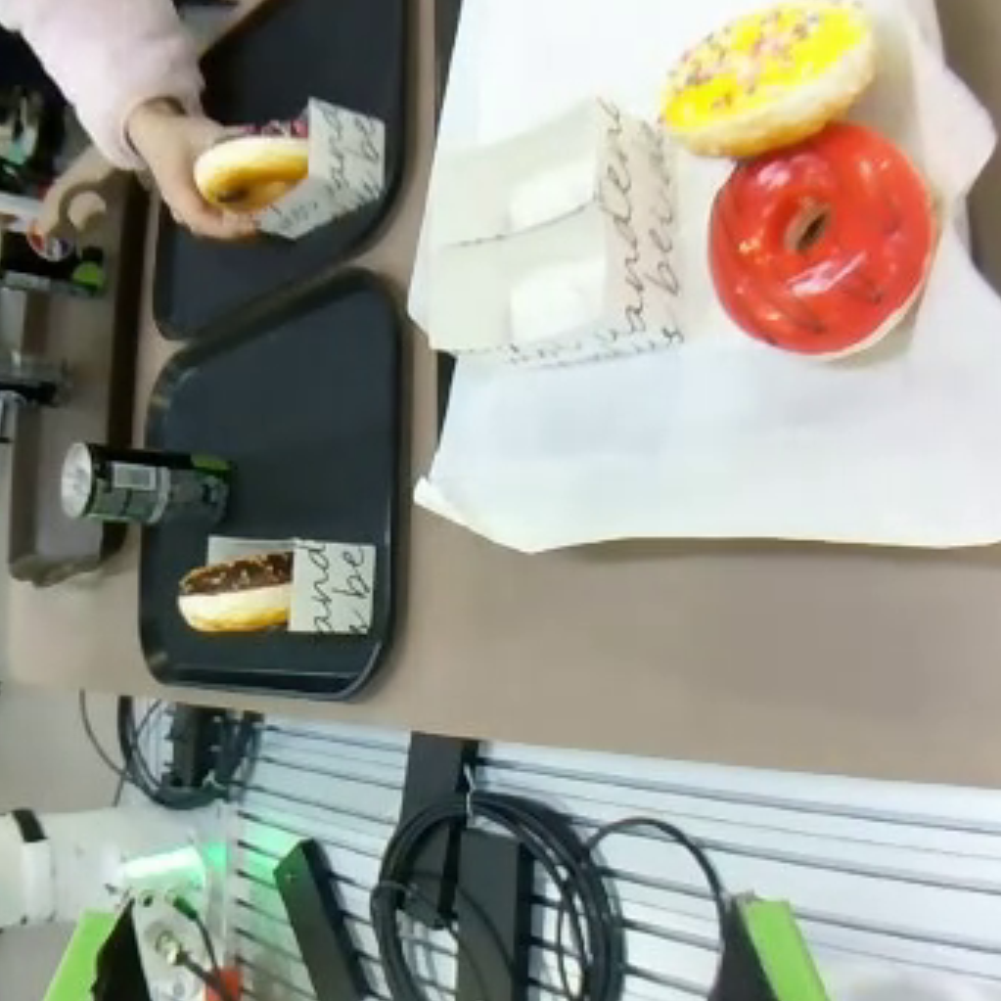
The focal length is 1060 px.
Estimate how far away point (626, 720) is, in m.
0.473
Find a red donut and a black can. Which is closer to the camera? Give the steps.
Red donut: at (823, 227), depth ≈ 35.7 cm
Black can: at (118, 485), depth ≈ 69.3 cm
Compare the depths: 35.7 < 69.3
Closer: red donut
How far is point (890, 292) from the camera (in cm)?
33.7
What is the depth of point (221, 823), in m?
1.050
